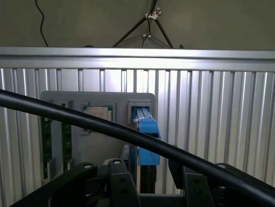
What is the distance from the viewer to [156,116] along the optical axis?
1.036ft

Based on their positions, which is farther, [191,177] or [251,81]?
[251,81]

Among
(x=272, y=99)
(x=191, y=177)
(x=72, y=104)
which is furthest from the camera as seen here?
(x=272, y=99)

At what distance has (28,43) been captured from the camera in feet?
3.557

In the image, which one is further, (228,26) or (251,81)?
(228,26)

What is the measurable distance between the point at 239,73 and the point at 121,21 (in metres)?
0.950

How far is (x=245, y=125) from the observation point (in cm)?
32.2

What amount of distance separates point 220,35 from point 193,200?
4.214 ft

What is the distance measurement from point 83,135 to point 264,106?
34.5 cm

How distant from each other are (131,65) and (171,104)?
10.1 centimetres

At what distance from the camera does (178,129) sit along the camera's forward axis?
319 millimetres

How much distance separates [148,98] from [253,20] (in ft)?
4.102

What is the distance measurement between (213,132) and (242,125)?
58 millimetres

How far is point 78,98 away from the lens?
0.986ft

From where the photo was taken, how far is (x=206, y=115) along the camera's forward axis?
31.8 centimetres

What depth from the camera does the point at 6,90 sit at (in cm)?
30.6

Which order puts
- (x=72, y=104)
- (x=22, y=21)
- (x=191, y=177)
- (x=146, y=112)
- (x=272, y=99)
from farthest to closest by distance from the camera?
(x=22, y=21)
(x=272, y=99)
(x=72, y=104)
(x=146, y=112)
(x=191, y=177)

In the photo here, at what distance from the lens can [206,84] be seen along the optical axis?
0.312m

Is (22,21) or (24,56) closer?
(24,56)

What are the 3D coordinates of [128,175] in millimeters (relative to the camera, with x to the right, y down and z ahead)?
(-5, 37, 90)

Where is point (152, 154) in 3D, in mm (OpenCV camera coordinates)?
(14, 45, 155)

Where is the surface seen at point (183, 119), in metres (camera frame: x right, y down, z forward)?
(0.086, 0.026, 0.317)

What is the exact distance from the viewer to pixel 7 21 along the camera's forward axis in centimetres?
107.3
